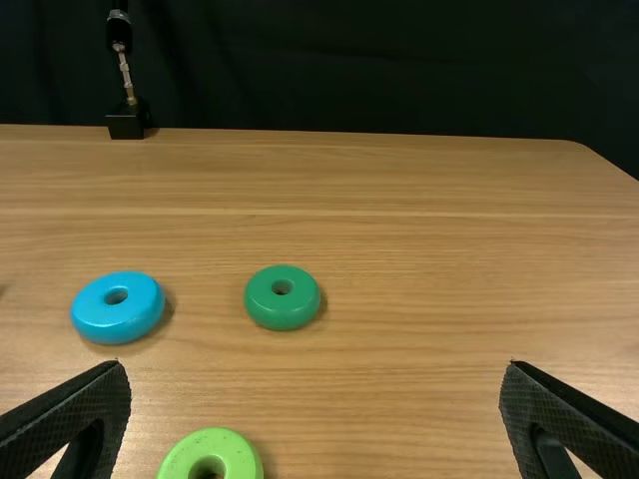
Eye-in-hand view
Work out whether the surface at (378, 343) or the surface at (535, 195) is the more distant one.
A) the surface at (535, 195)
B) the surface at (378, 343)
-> A)
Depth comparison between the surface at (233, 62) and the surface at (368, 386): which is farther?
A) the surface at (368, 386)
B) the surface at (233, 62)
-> B)
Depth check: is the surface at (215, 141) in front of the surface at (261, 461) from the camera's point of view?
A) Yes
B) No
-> B)
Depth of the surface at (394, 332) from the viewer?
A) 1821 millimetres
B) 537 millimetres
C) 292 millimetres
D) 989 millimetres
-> C)
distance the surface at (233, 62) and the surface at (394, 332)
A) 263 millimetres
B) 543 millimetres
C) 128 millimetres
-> B)
